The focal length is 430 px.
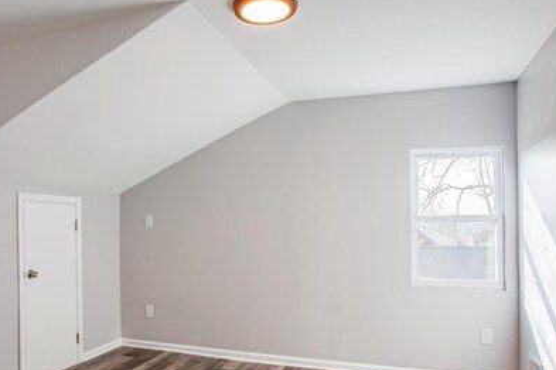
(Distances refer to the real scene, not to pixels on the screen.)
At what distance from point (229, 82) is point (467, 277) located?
2476 mm

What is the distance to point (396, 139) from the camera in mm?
3855

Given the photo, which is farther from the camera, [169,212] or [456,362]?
[169,212]

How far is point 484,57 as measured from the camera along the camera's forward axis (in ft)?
10.4

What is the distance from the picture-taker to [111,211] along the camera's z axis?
4.37 m

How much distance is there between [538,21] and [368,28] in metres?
0.92

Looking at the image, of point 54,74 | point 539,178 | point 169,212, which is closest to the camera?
point 54,74

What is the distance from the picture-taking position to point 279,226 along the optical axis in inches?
159

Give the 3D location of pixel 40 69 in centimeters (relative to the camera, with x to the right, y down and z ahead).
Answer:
(-140, -67, 250)

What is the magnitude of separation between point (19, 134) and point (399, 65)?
103 inches

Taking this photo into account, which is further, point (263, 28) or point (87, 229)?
point (87, 229)

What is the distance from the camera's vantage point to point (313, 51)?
2976mm

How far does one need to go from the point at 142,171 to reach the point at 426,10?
282 centimetres

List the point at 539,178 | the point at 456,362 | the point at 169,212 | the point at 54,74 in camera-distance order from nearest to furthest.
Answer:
the point at 54,74
the point at 539,178
the point at 456,362
the point at 169,212

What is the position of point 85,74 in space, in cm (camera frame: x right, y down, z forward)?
(-111, -63, 246)

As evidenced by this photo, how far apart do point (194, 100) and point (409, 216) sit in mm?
2010

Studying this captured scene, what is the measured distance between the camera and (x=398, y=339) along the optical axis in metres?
3.69

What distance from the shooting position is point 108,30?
2.41 meters

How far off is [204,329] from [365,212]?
1914mm

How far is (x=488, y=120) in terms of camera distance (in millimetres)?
3706

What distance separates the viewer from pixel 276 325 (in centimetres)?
395

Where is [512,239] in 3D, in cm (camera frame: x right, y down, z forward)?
(180, 44, 355)

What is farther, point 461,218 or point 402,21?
point 461,218
